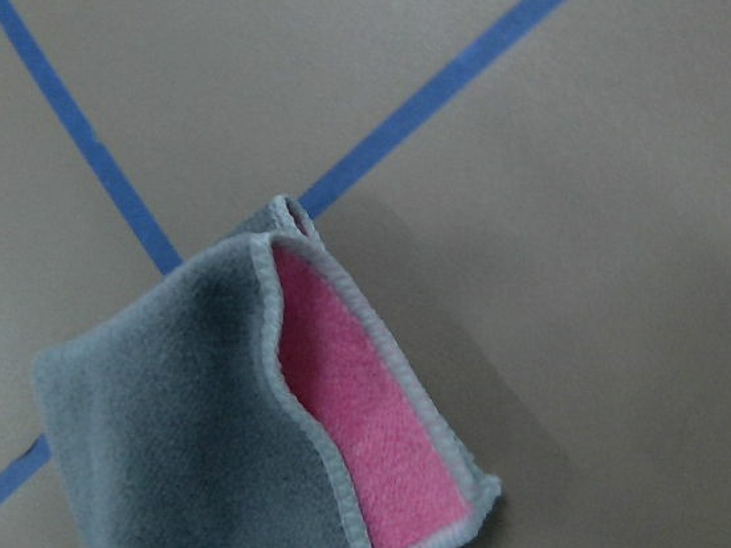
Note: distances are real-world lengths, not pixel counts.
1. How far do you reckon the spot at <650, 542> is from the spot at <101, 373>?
18 centimetres
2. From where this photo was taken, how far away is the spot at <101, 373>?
20 centimetres
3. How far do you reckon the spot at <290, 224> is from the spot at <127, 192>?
8 centimetres
